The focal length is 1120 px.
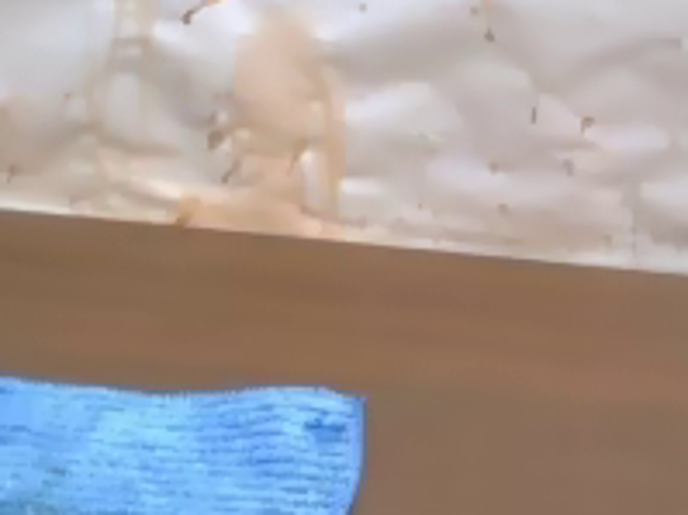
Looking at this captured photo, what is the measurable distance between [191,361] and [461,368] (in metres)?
0.119

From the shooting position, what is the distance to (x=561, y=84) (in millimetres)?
586

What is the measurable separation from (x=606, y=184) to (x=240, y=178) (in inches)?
7.83

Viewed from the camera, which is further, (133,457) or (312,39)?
(312,39)

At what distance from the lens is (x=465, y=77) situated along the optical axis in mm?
593

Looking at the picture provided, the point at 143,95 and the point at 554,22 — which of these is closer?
the point at 554,22

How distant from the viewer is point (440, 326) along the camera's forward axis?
53.8 cm

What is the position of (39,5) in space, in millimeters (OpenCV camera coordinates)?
(-151, -126, 612)

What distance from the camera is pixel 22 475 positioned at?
414 millimetres

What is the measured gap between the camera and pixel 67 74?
62.3 centimetres

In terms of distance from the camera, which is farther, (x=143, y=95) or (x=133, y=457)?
(x=143, y=95)

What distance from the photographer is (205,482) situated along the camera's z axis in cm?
41.2

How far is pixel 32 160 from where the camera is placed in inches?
25.34

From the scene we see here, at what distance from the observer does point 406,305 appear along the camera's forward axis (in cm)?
56.1

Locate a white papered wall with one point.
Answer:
[547, 1]

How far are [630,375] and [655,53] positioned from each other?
0.175 meters

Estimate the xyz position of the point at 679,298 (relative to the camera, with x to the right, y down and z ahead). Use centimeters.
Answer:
(17.7, 2.1, 57.5)

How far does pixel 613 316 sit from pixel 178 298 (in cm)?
21.5
